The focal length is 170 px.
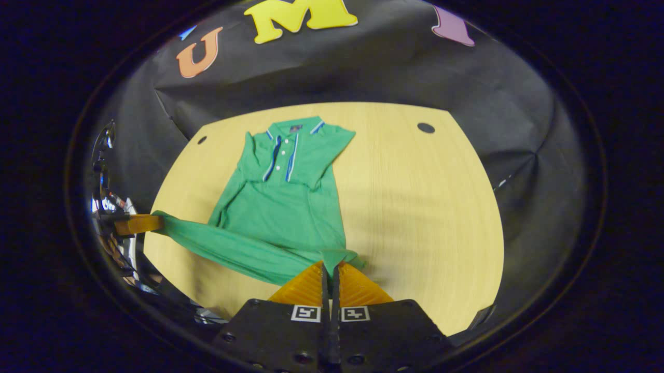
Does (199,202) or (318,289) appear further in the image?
(199,202)

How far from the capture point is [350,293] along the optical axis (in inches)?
3.37

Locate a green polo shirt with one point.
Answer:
(280,207)

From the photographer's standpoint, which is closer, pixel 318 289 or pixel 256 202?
pixel 318 289

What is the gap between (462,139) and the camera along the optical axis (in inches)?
14.63

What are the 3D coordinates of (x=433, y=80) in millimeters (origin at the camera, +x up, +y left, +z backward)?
(421, -336, -355)

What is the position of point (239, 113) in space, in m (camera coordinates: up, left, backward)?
(0.427, 0.454, -0.625)

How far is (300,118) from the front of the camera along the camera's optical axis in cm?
48.3

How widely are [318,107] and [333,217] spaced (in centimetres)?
45.4

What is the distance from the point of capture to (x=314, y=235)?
26.2cm

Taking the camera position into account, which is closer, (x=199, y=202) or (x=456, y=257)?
(x=456, y=257)

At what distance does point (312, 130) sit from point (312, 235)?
1.052 feet

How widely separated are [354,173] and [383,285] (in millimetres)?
242

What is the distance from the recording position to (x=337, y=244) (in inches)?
9.94

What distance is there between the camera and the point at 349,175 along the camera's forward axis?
33.3 cm

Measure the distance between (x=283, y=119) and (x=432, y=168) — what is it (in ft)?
1.567

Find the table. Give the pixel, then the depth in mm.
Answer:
(414, 207), 275 mm

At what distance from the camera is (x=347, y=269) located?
0.120 meters

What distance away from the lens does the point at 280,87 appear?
1.621 ft
